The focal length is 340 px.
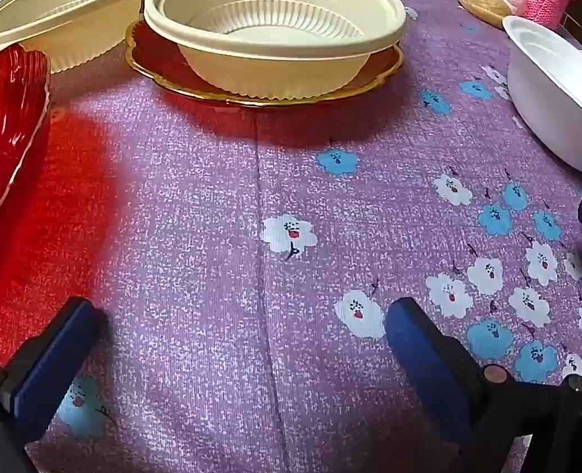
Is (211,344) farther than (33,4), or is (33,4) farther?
(33,4)

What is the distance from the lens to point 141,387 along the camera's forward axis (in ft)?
0.31

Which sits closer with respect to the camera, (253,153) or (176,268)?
(176,268)

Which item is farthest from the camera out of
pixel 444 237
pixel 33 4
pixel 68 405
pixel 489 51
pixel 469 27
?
pixel 469 27

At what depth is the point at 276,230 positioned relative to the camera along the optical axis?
13.3 cm

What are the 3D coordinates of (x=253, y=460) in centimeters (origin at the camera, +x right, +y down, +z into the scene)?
(-0.9, 7.0, 8.9)

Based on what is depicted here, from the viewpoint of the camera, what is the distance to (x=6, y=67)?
11.4 centimetres

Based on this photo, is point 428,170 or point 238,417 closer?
point 238,417

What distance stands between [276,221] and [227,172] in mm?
32

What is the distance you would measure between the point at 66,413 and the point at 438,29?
1.173 feet

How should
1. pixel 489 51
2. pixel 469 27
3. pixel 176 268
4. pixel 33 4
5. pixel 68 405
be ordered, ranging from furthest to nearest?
1. pixel 469 27
2. pixel 489 51
3. pixel 33 4
4. pixel 176 268
5. pixel 68 405

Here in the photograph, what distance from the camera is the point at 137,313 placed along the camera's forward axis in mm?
108

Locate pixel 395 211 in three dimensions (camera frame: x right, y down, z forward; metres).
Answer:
(0.045, -0.010, 0.143)

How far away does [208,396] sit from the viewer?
98mm

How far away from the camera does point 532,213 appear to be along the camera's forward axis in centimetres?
15.3

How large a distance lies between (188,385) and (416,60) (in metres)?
0.24

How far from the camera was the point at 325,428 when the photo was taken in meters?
0.10

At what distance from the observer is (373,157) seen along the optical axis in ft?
0.52

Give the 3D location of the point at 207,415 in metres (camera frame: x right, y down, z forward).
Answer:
(-0.024, 0.057, 0.095)

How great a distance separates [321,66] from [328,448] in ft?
0.47

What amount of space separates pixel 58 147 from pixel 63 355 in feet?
0.39

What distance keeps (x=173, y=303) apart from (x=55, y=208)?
0.235ft

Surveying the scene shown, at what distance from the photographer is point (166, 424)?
91mm
